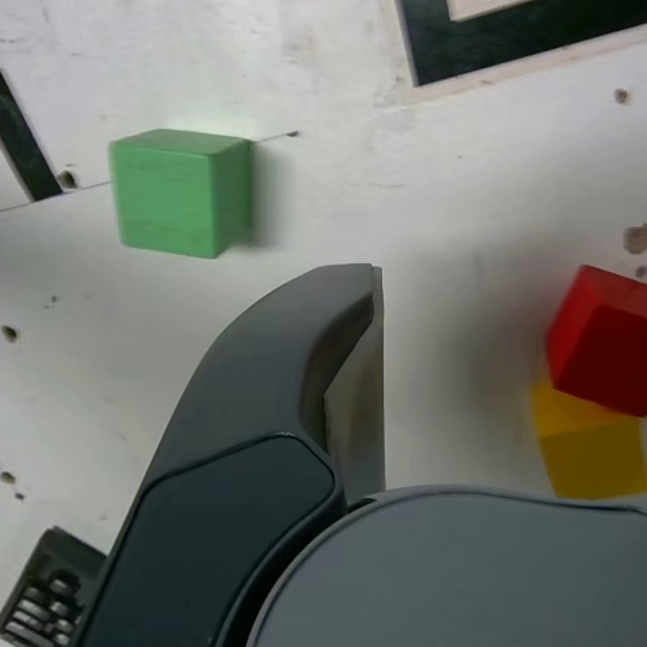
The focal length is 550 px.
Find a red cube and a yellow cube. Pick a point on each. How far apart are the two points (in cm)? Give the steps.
Red cube: at (619, 340), depth ≈ 20.2 cm
Yellow cube: at (591, 446), depth ≈ 23.0 cm
Difference in the image plane ≈ 4.4 cm
Depth difference = 23.0 − 20.2 = 2.8 cm
Distance = √(difference in the image plane² + depth difference²) = √(4.4² + 2.8²) = 5.2 cm
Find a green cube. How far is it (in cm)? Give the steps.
Position in the image: (183, 183)
Edges: (115, 193), (251, 193)
Size in the image = 251 − 115 = 136 px
Actual size ≈ 5.3 cm
Depth = focal length × actual size / size in the image = 550 × 5.3 / 136 = 21.4 cm
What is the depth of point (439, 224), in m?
0.231
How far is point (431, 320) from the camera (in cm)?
25.2
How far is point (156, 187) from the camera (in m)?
0.203
